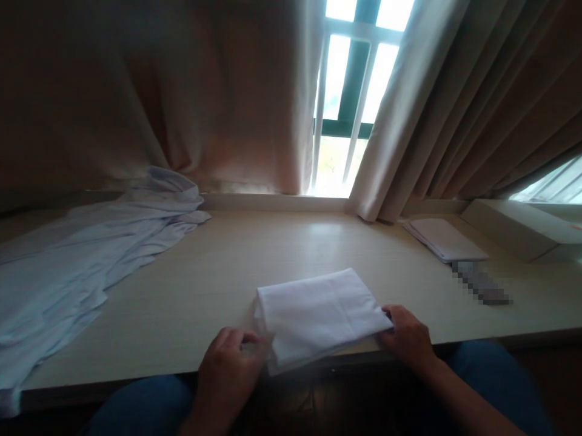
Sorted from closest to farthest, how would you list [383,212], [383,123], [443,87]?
1. [443,87]
2. [383,123]
3. [383,212]

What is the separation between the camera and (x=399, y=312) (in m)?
0.342

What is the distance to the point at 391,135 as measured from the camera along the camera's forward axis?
0.516 meters

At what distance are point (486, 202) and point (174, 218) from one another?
3.880 feet

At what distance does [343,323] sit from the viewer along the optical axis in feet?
1.144

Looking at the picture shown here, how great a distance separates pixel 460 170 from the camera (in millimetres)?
642

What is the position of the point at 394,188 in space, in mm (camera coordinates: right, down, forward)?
(350, -134, 598)

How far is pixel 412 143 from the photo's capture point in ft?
1.642

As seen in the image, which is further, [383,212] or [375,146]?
[383,212]

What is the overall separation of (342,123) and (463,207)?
2.407ft

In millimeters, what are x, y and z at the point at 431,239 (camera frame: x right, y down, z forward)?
(483, 98, 583)

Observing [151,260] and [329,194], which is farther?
[329,194]

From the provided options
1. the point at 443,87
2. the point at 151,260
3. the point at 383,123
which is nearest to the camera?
the point at 443,87

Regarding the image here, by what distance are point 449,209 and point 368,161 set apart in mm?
524

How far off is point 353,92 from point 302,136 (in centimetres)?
24.6

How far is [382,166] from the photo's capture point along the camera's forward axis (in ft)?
1.880

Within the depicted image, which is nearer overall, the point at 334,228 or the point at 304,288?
the point at 304,288

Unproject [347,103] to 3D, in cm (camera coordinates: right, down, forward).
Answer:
(19.1, -50.8, 62.2)

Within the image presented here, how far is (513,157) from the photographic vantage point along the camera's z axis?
1.834 ft

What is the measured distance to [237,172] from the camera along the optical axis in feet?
2.580

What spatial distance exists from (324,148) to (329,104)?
2.149 feet

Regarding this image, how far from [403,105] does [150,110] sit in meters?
0.676

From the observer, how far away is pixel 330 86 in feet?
3.729
